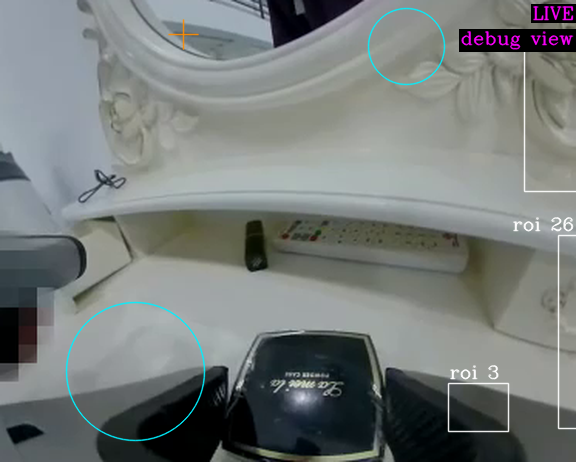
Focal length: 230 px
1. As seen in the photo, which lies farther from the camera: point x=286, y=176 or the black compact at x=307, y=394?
point x=286, y=176
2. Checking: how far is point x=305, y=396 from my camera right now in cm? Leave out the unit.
7.4
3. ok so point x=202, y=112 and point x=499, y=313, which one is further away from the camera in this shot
point x=202, y=112
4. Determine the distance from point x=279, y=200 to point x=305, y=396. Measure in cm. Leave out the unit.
10.0
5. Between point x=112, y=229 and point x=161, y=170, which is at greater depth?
point x=161, y=170
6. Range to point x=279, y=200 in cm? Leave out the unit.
13.5
